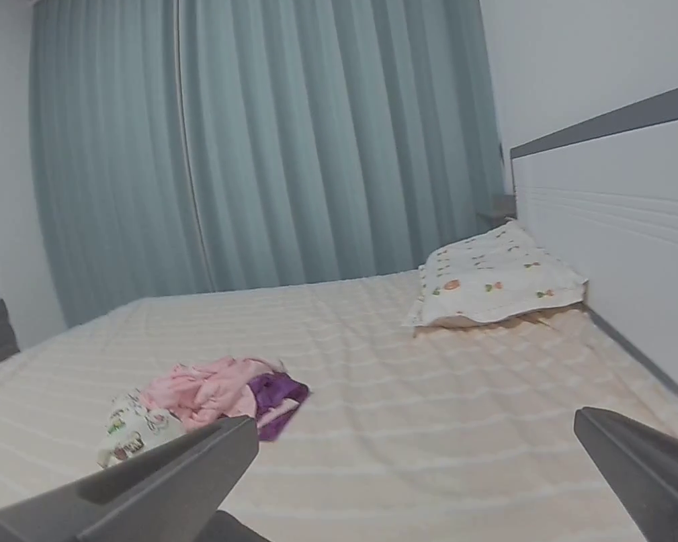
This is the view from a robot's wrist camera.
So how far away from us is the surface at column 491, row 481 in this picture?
0.372 meters
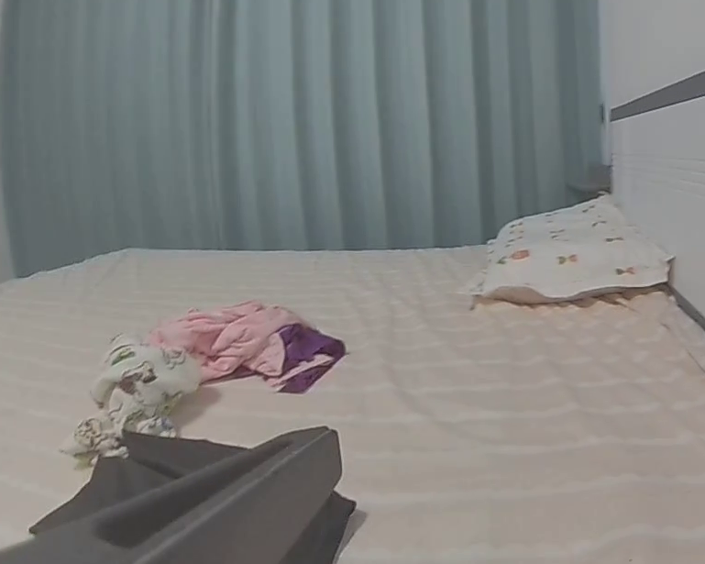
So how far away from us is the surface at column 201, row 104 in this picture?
2.151 meters
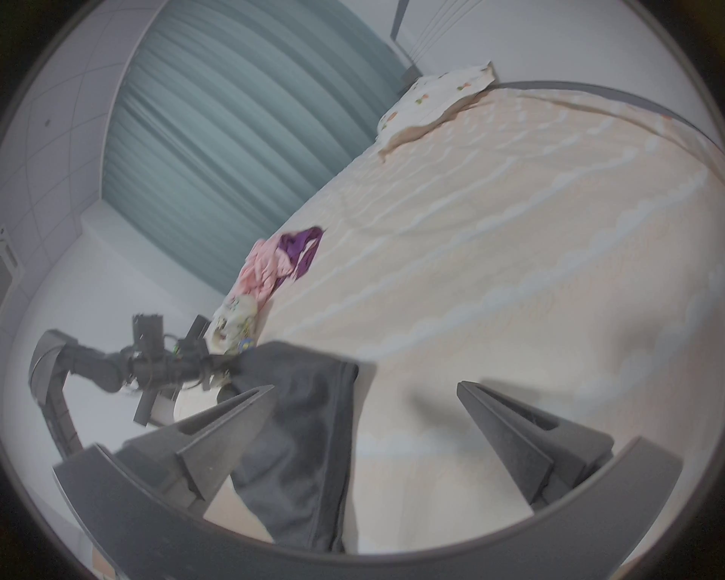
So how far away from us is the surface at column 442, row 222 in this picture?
0.199 meters
